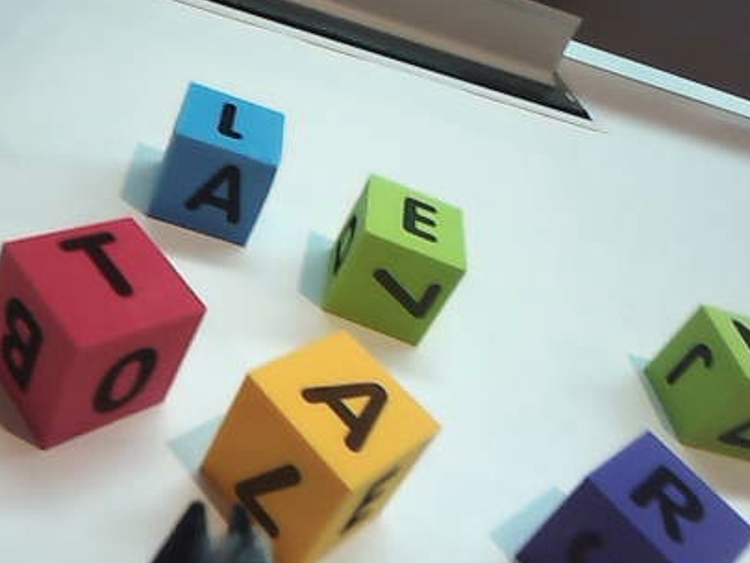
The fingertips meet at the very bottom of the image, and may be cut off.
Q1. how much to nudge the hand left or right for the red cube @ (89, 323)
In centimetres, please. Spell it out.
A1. six centimetres left

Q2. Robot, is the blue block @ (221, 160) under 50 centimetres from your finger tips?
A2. yes

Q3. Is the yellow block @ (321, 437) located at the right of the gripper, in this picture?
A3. yes

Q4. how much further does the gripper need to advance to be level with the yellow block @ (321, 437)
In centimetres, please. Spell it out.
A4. thirteen centimetres

